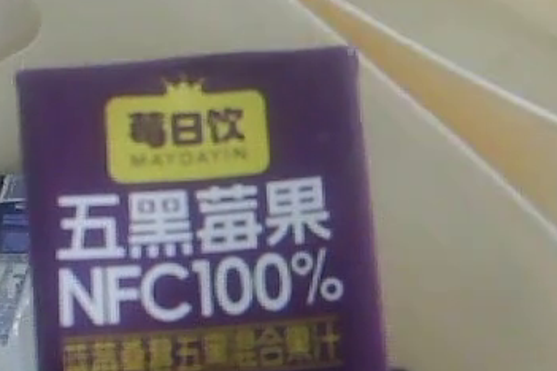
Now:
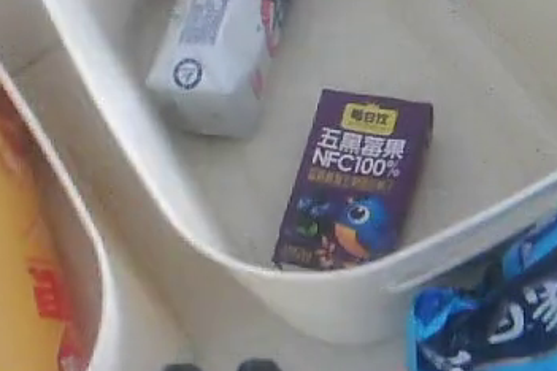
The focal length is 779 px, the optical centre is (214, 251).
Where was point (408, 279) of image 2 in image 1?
out of view
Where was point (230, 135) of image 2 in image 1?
out of view
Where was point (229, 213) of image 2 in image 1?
out of view
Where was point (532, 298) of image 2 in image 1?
out of view
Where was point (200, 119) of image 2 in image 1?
out of view
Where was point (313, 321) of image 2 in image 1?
out of view
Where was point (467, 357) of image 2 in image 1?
out of view
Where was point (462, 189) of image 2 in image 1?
out of view
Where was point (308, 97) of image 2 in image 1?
out of view
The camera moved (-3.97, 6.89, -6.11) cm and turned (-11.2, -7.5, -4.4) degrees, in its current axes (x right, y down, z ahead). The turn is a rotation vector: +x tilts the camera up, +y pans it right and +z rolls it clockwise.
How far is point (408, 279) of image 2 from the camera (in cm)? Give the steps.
Match in image 1: out of view, so can't triangulate
Estimated depth ≈ 23.7 cm
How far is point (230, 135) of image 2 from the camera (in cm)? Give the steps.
Match in image 1: out of view, so can't triangulate
Estimated depth ≈ 40.0 cm
